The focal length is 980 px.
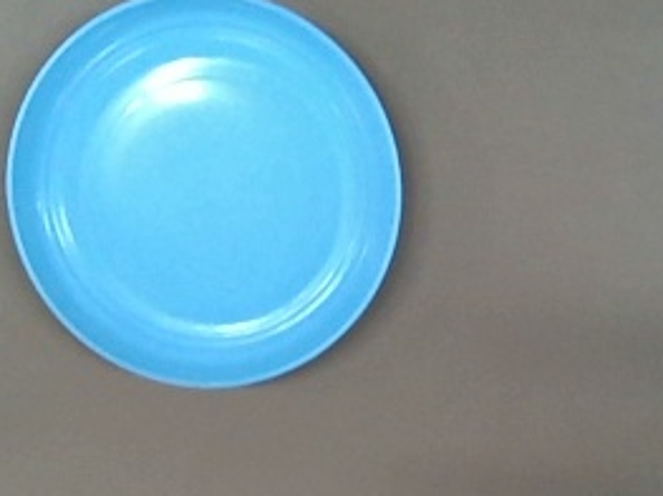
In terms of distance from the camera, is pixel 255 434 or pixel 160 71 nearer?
pixel 160 71

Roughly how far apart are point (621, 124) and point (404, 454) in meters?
0.21

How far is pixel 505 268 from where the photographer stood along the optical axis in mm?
523

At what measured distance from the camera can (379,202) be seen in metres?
0.51

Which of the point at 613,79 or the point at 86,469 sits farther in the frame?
the point at 86,469

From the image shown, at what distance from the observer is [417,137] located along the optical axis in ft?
1.69

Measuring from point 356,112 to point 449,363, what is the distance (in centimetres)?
14.4

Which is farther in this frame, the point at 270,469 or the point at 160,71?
the point at 270,469

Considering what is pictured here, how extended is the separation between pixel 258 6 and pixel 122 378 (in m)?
0.21

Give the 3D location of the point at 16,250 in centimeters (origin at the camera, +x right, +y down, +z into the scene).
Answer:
(-17.0, 0.2, 52.7)

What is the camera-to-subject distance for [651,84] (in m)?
0.51

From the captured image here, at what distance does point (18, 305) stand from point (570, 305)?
29.9 cm

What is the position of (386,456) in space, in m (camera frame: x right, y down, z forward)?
(0.031, 0.118, 0.539)

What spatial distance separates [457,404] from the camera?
1.751 feet

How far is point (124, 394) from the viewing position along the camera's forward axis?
0.54 metres

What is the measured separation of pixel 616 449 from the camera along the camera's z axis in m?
0.54

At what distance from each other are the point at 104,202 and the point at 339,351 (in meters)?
0.15

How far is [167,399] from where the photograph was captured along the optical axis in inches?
21.12

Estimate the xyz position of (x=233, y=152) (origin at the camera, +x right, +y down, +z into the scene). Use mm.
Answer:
(-51, -48, 513)

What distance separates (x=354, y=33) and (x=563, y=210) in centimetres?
14.1

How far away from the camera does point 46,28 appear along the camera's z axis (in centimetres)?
51.1
